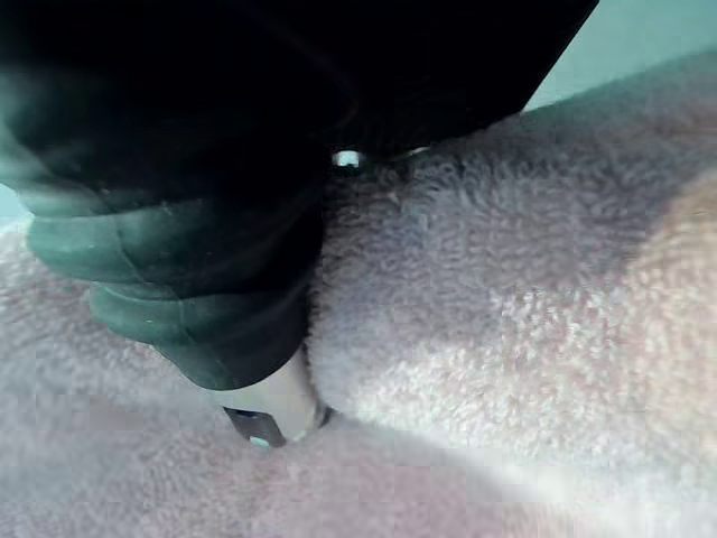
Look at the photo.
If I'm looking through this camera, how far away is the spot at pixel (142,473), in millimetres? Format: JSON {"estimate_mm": 87}
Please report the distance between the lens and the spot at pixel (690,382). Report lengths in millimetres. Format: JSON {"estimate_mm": 64}
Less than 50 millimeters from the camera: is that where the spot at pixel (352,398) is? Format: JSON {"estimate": false}
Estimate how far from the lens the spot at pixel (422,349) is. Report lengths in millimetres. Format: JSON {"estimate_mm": 70}
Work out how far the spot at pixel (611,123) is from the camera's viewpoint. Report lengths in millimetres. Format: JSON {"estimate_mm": 73}
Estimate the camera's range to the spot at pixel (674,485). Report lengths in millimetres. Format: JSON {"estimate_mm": 69}
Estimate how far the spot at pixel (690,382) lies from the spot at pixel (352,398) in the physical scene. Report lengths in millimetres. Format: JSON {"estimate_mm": 67}
